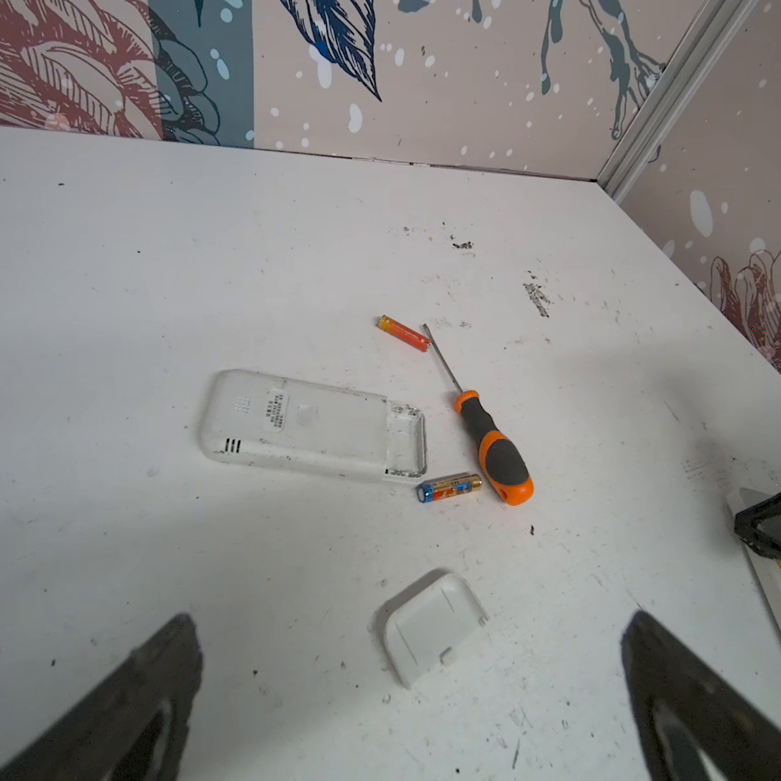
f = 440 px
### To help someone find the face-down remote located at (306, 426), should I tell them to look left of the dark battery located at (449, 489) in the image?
yes

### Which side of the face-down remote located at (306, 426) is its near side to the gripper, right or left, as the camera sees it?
right

